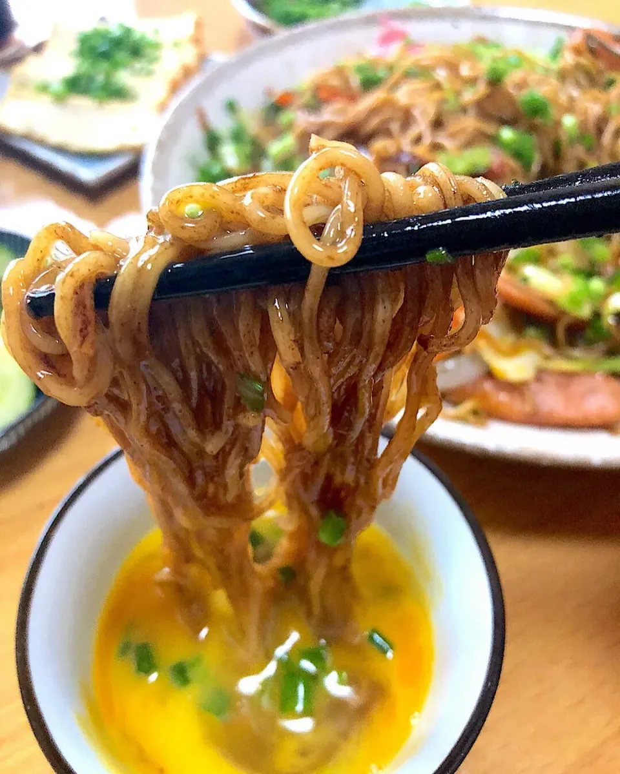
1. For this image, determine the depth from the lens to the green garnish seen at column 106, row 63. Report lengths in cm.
47.7 centimetres
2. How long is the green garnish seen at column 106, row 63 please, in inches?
2.2 inches
